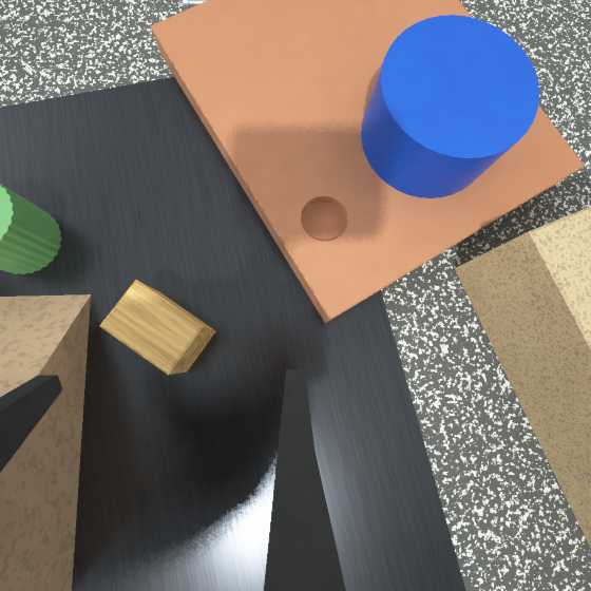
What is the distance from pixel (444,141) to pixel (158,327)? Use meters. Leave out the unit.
0.113

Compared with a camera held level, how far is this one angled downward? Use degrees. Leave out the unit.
80

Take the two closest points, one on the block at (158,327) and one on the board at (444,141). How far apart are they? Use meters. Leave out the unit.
0.040

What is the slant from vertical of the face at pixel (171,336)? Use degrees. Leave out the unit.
90

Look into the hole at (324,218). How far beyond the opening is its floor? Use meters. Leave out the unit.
0.006

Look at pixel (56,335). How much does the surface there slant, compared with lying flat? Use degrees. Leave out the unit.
42

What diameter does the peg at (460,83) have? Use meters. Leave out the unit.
0.054

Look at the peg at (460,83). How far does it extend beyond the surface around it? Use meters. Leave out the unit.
0.030

